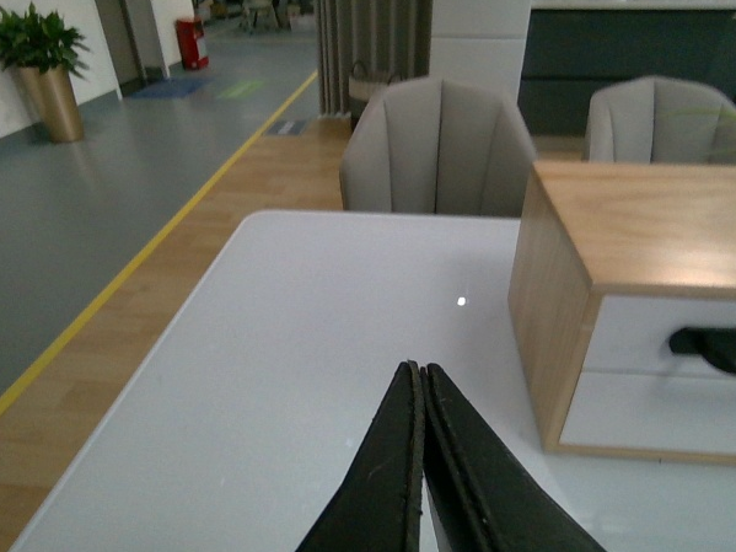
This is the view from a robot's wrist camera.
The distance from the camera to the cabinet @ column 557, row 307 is 45.6 cm.
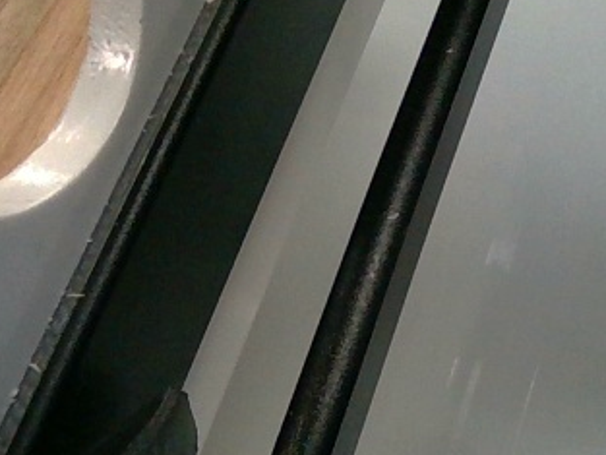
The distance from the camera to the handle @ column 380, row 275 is 9.7 cm.
